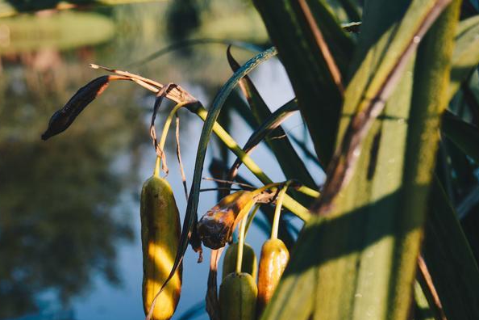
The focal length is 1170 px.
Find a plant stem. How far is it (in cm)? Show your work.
Pixel: (252, 166)
Endpoints: (197, 109), (307, 219)
Span in pixels = √((307 − 197)² + (219 − 109)²) = 156 px
True span ≈ 6.8 cm
Distance = focal length × true span / span in pixels = 1170 × 6.8 / 156 = 51.0 cm
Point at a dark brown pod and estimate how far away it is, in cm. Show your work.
Pixel: (222, 218)
Endpoints: (203, 243), (246, 191)
Span in pixels = √((246 − 203)² + (243 − 191)²) = 67 px
True span ≈ 2.7 cm
Distance = focal length × true span / span in pixels = 1170 × 2.7 / 67 = 47.1 cm
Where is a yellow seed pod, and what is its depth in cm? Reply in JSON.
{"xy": [160, 250], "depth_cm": 52.6}
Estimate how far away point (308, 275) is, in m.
0.39
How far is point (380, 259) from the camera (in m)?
0.39
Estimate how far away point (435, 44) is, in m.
0.40
